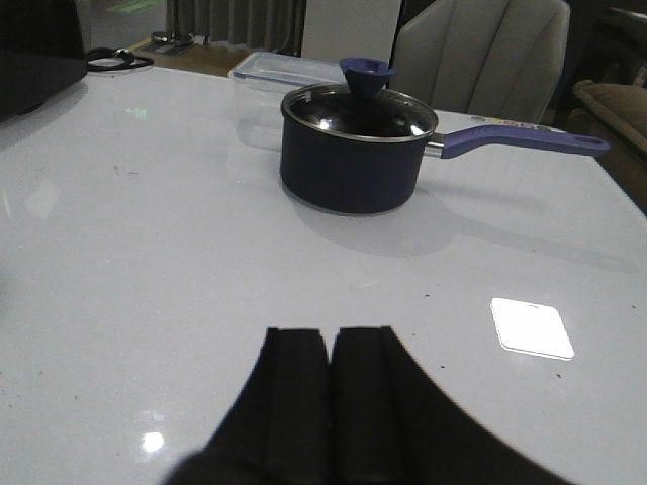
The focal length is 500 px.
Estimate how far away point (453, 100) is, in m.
1.58
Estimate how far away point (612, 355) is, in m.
0.40
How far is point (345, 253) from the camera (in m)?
0.48
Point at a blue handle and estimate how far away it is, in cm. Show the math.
Position in the image: (459, 141)
Opposite edges: (444, 142), (601, 140)
Size in the image = sqrt((601 - 444)^2 + (142 - 140)^2) = 157 px
True size: about 16.0 cm
Distance = focal length * true size / size in the image = 500 * 16.0 / 157 = 51.0 cm
